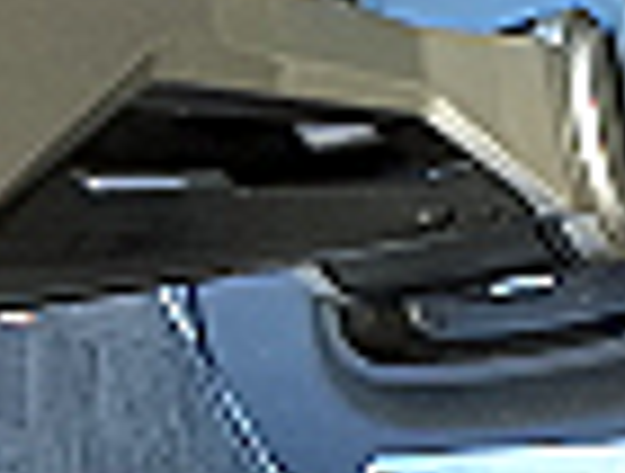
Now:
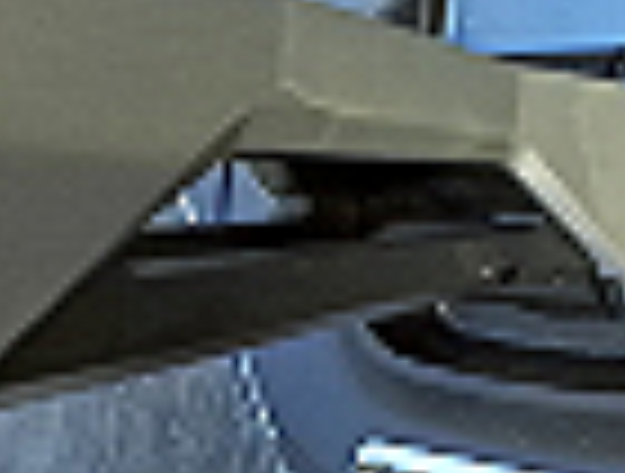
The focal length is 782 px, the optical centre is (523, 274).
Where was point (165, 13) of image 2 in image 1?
out of view
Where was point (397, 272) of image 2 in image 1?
[334, 205]
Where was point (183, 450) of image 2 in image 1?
out of view
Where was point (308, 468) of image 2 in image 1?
out of view
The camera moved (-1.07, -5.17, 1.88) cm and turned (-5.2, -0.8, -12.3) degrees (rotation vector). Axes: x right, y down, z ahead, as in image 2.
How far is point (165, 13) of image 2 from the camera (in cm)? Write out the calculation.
Match in image 1: out of view, so can't triangulate
Estimated depth ≈ 12.9 cm
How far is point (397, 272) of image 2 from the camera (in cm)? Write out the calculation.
Match in image 1: (334, 205)
Lens distortion: small
Without the rotation = (334, 205) rotated by (5.2, 0.8, 12.3) degrees = (370, 95)
Disparity in y = 95 − 272 = -177 px
Pixels from centre = 95 − 274 = -179 px
Depth = (focal length × move down − pixels from centre × move ahead) ÷ disparity = (782 × (-5.17) − (-179) × 1.88) ÷ (-177) = (-4042.94 − (-336.52)) ÷ (-177) = -3706.42 ÷ (-177) = 20.9 cm
